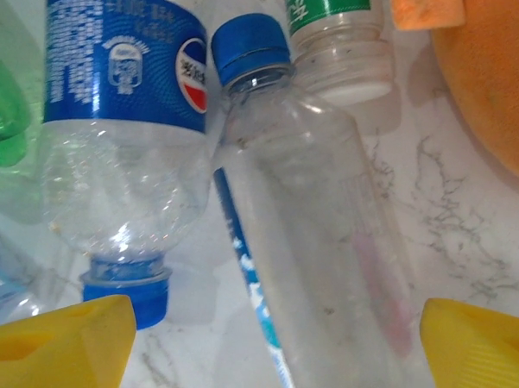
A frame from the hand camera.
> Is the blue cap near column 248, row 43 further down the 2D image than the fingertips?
No.
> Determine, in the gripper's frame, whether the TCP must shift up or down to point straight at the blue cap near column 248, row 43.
You'd move up.
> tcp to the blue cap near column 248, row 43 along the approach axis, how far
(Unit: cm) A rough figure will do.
Something like 6 cm.
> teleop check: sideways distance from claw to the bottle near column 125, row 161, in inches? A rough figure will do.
Just about 2 in to the left.
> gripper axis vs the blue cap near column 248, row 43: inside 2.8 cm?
No
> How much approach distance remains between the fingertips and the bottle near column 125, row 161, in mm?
Around 27 mm to go.
